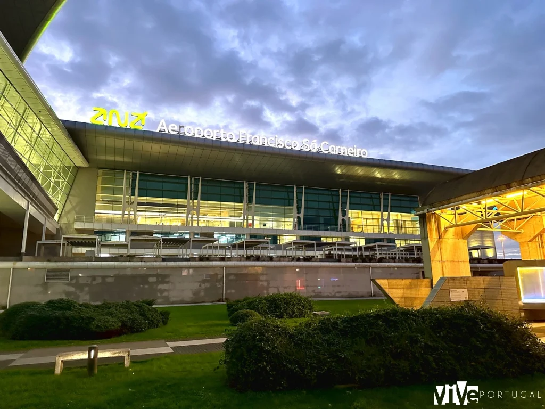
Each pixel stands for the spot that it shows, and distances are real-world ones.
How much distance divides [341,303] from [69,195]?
37712 millimetres

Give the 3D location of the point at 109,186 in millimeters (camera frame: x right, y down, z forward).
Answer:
(-21956, -2471, 49156)

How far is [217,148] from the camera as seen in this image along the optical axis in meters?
44.7

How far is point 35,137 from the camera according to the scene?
32406 mm

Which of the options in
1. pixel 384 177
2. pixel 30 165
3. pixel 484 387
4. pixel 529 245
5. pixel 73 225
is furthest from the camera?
pixel 384 177

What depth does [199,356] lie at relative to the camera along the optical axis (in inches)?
442

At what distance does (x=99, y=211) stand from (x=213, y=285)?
2468 centimetres

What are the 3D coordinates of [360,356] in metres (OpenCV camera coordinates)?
(1.94, 3.34, 8.04)

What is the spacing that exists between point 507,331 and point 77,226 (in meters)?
47.9

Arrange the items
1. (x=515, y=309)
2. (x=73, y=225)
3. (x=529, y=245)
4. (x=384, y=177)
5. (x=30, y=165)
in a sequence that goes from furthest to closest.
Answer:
(x=384, y=177) > (x=73, y=225) > (x=30, y=165) > (x=529, y=245) > (x=515, y=309)

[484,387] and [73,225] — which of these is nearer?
[484,387]

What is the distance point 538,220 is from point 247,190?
3976cm

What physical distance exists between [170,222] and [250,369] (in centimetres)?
4534

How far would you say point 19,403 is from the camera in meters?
6.91

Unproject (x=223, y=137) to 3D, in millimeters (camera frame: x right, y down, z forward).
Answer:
(-6134, -8480, 46000)

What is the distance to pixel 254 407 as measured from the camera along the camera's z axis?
6730mm

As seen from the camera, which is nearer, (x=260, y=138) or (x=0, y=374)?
(x=0, y=374)

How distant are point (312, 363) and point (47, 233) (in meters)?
45.2

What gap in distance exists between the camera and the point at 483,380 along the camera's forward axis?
8047 millimetres

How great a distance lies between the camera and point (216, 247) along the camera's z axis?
50781mm

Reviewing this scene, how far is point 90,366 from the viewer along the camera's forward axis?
8906 millimetres

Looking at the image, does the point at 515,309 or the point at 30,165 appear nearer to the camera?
the point at 515,309

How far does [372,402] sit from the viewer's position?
6.81m
